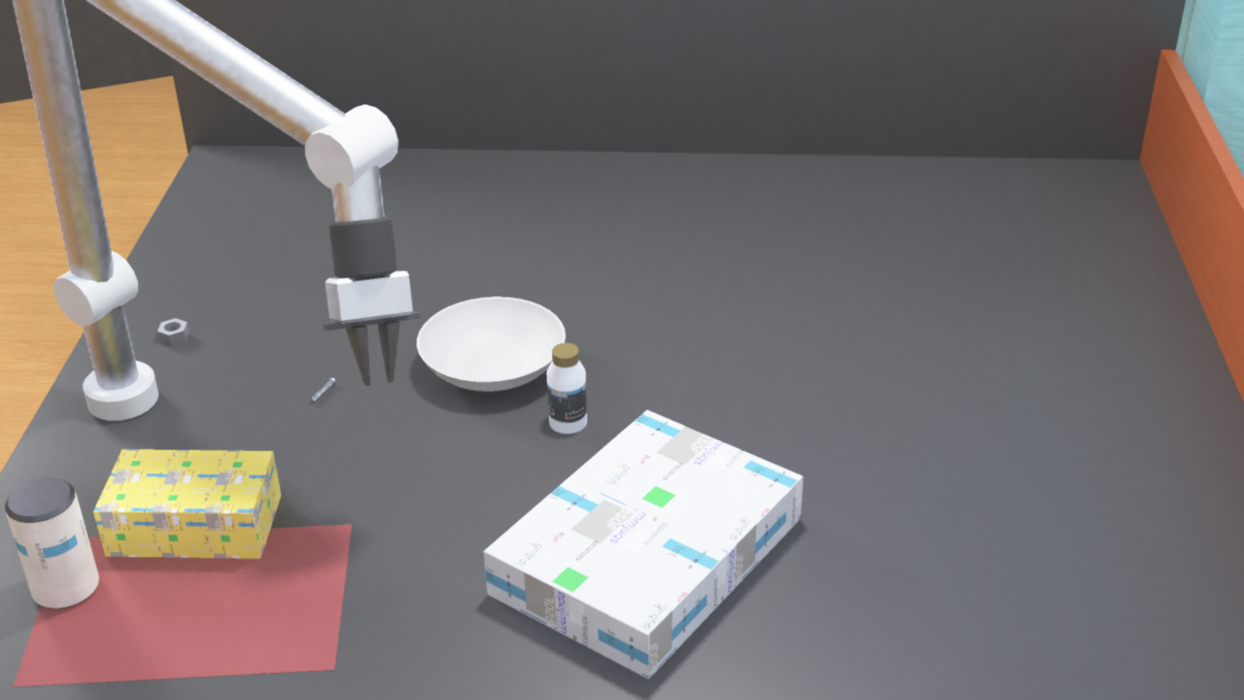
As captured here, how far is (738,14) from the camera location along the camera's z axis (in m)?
2.227

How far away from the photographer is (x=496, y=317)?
1967 millimetres

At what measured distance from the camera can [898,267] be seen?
2.091 metres

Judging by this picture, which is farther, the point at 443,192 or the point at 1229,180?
the point at 443,192

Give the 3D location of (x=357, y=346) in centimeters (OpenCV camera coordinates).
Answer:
(-25.9, -0.3, 155.9)

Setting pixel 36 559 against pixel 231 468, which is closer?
pixel 36 559

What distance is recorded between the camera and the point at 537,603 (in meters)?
1.555

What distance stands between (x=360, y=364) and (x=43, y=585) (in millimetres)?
381

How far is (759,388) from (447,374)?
366mm

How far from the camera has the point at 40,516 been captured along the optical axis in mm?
1524

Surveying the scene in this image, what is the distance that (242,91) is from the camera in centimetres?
152.8

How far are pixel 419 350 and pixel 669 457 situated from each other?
365mm

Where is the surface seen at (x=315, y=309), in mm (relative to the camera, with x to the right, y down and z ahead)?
(-390, -51, 2030)

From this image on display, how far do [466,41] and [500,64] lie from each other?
0.058 metres

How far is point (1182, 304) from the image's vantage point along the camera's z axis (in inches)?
79.16

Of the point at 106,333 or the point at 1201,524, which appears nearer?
the point at 1201,524

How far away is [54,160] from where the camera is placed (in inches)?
65.32
